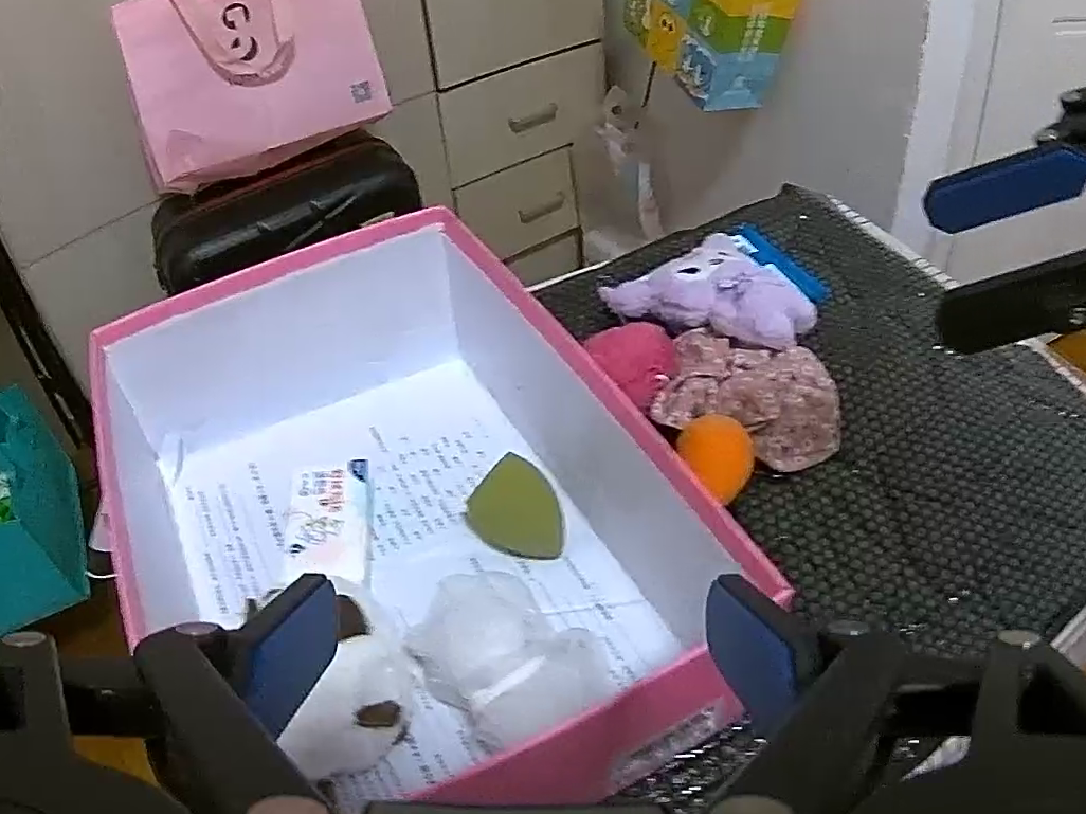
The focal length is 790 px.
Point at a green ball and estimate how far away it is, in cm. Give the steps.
Location: (518, 508)
Opposite edges: (481, 479), (563, 551)
Size in the image = √((563 − 481)² + (551 − 479)²) = 109 px
Physical size ≈ 5.4 cm
Depth = focal length × physical size ÷ size in the image = 790 × 5.4 ÷ 109 = 39.1 cm
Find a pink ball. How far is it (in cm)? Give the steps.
Location: (637, 360)
Opposite edges: (612, 327), (664, 383)
Size in the image = √((664 − 612)² + (383 − 327)²) = 76 px
Physical size ≈ 4.4 cm
Depth = focal length × physical size ÷ size in the image = 790 × 4.4 ÷ 76 = 45.7 cm
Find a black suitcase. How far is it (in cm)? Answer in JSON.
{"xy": [283, 228], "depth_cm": 93.2}
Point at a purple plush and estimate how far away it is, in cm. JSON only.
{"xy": [727, 286], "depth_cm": 44.1}
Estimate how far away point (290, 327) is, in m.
0.423
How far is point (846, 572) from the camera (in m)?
0.363
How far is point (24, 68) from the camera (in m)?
0.803
